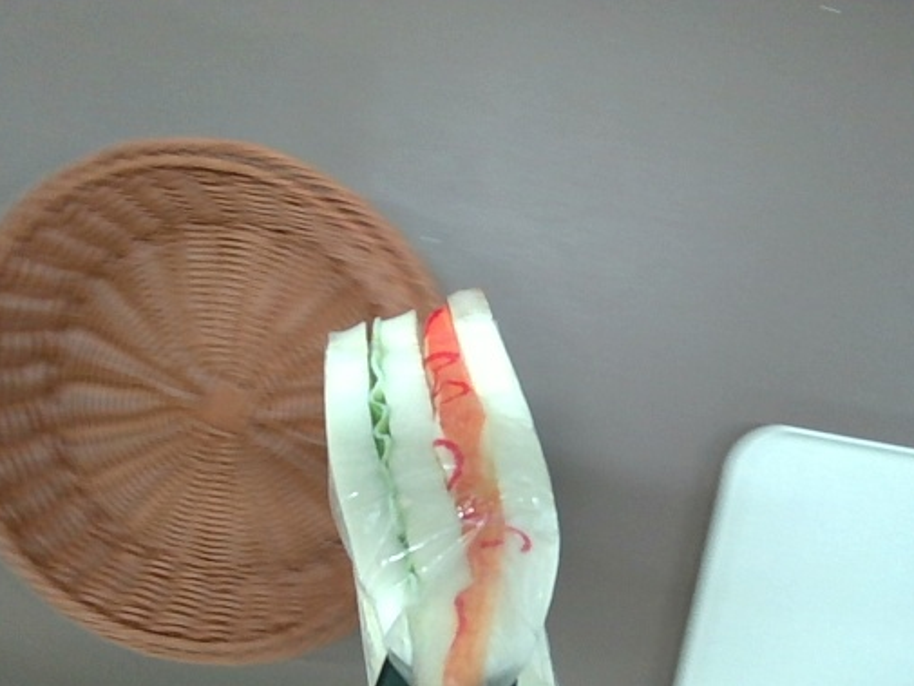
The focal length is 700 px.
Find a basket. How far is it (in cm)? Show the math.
Pixel: (145, 314)
Edges: (108, 637), (236, 143)
Span in pixels = √((236 - 108)² + (637 - 143)²) = 510 px
Actual span ≈ 28.7 cm
Depth = focal length × actual span / span in pixels = 700 × 28.7 / 510 = 39.4 cm
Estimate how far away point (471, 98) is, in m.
0.414
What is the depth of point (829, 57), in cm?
41.5
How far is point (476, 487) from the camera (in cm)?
15.7
